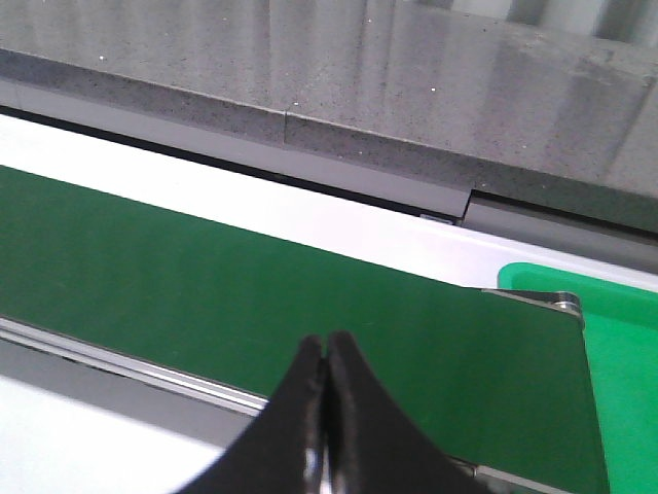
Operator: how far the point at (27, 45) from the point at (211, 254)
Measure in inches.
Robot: The distance is about 16 inches.
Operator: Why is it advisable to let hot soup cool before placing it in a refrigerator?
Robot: Hot soup can warm the refrigerator and the other food stored inside it.
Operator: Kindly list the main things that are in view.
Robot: Dark green belt, speckled grey slab, bright green object, dark gripper tip
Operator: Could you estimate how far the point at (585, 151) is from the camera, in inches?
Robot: 22 inches or so.
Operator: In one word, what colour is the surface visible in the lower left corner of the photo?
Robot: White
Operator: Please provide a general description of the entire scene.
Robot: A long, dark green belt with a pale frame runs diagonally across the view, and nothing is resting on it. A speckled grey slab lies behind it, and a brighter green object is partly visible at the right edge. The dark, blurred tip of the gripper extends upward from the bottom of the photo.
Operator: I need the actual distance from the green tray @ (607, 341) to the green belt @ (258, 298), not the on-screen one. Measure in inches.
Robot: 13 inches
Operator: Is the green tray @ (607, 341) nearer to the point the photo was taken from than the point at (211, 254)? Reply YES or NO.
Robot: NO
